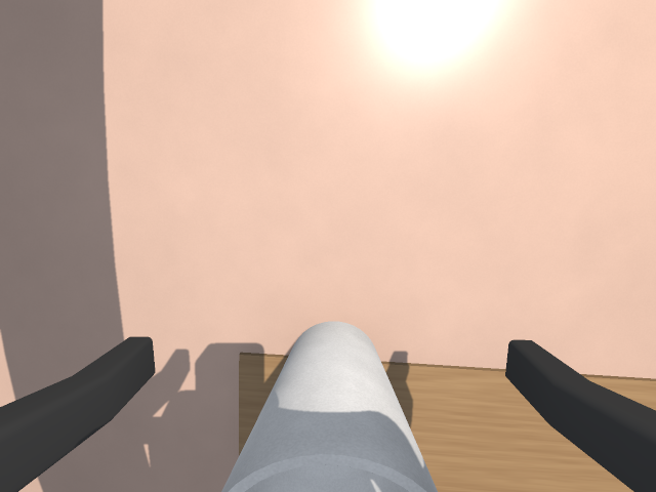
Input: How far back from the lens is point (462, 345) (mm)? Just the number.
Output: 192
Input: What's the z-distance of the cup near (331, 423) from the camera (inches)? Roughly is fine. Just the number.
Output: 4
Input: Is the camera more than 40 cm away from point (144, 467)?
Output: No.
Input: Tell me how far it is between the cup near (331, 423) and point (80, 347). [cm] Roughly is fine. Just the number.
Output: 17
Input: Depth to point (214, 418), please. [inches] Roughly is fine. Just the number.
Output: 8
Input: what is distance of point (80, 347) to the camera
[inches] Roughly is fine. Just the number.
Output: 8
